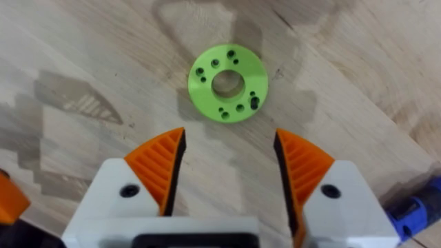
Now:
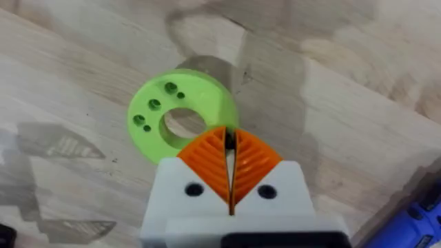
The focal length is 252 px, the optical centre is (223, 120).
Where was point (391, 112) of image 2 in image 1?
[390, 131]
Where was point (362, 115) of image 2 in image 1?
[366, 129]
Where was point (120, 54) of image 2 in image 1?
[165, 24]
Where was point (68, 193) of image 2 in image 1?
[75, 148]
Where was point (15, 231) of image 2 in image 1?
[8, 175]
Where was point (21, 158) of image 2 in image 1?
[33, 104]
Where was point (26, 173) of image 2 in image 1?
[35, 120]
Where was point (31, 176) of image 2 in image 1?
[40, 124]
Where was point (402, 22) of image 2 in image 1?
[422, 56]
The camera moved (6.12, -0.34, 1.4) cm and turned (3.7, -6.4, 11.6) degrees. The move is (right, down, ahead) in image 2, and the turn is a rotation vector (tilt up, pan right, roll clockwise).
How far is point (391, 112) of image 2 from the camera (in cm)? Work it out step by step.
In image 1: (390, 131)
Lens distortion: small
Without the rotation = (390, 131) rotated by (-3.7, 6.4, -11.6) degrees = (434, 109)
Parallax in x = 434 - 391 = 43 px
Pixels from centre = 434 - 223 = 211 px
Depth = (focal length * move right - pixels from centre * move ahead) / parallax = (252 * 6.12 - 211 * 1.4) / 43 = (1542.24 - 295.4) / 43 = 1246.84 / 43 = 29.0 cm
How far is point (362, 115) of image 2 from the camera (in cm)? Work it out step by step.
In image 1: (366, 129)
Lens distortion: small
Without the rotation = (366, 129) rotated by (-3.7, 6.4, -11.6) degrees = (406, 112)
Parallax in x = 406 - 362 = 44 px
Pixels from centre = 406 - 223 = 183 px
Depth = (focal length * move right - pixels from centre * move ahead) / parallax = (252 * 6.12 - 183 * 1.4) / 44 = (1542.24 - 256.2) / 44 = 1286.04 / 44 = 29.2 cm
